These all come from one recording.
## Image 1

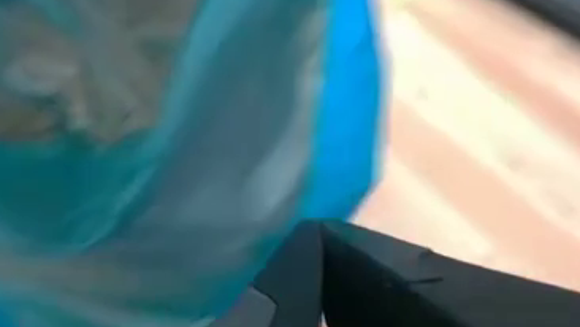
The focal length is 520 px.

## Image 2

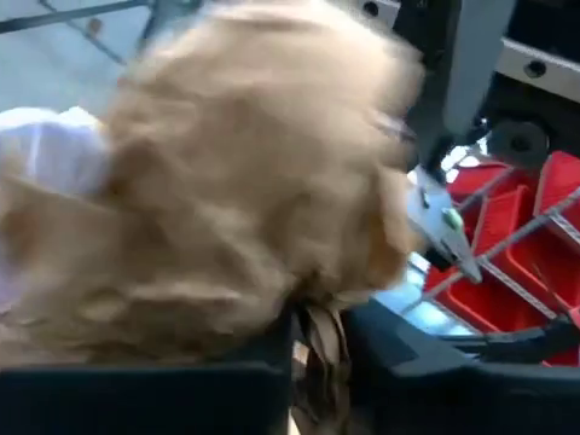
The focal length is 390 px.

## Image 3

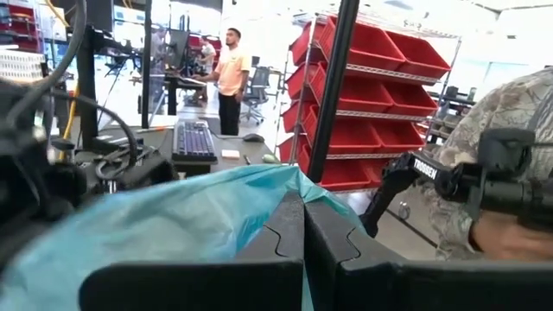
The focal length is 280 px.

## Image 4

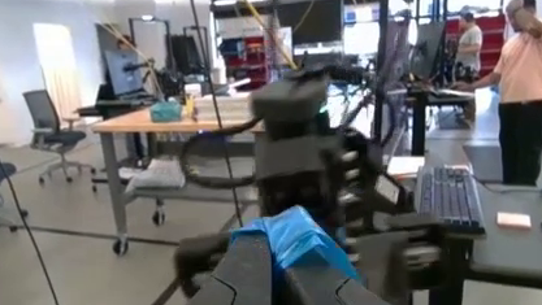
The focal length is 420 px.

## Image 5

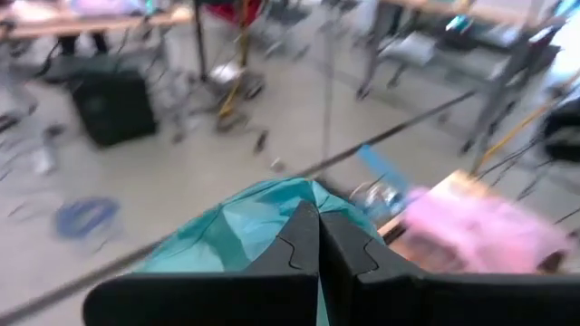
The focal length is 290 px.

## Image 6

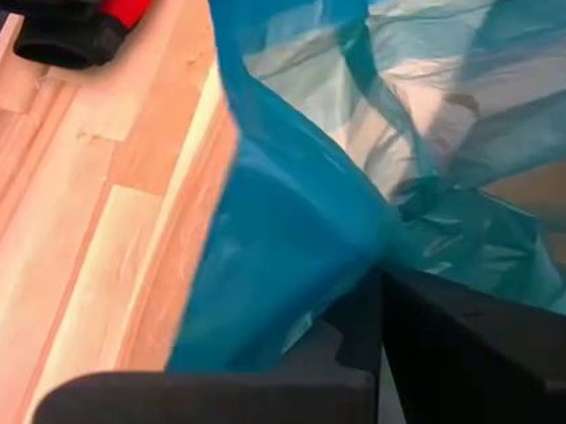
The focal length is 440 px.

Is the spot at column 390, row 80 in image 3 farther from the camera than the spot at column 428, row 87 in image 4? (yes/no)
no
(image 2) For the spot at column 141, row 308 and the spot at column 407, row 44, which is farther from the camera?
the spot at column 407, row 44
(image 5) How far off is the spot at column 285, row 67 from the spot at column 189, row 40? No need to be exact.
1166 mm
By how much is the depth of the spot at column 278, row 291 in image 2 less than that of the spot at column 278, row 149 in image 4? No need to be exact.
215 mm
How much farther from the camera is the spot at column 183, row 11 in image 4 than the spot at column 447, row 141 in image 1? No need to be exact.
5581 mm
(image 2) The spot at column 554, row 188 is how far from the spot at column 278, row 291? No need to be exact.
2116 mm
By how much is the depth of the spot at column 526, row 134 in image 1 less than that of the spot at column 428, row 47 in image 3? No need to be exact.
1950 mm
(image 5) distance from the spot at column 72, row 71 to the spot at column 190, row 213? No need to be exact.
1208 mm
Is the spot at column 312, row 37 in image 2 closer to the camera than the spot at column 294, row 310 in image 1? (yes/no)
no
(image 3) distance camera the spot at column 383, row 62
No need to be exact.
2028 mm
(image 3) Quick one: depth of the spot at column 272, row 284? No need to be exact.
35 mm
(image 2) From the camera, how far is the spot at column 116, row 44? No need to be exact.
2406 mm
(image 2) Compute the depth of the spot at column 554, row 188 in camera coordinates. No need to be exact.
1814 mm
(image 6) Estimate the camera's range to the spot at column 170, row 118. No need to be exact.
380 mm
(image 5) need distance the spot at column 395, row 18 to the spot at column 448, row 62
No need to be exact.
813 mm
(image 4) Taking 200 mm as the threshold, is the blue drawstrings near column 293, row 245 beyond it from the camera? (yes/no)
no
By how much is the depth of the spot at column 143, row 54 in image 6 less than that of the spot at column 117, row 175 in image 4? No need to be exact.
2740 mm
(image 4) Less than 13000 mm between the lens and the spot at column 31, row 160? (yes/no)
yes
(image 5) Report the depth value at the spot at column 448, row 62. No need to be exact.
2912 mm
